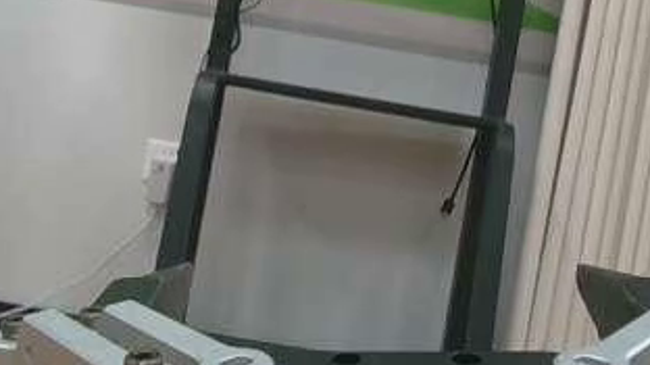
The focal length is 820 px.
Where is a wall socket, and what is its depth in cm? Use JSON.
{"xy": [159, 155], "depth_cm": 159.4}
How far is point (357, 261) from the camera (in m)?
1.61
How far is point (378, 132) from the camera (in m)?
1.60
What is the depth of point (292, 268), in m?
1.61
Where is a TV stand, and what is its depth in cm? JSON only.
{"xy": [469, 322], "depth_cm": 132.4}
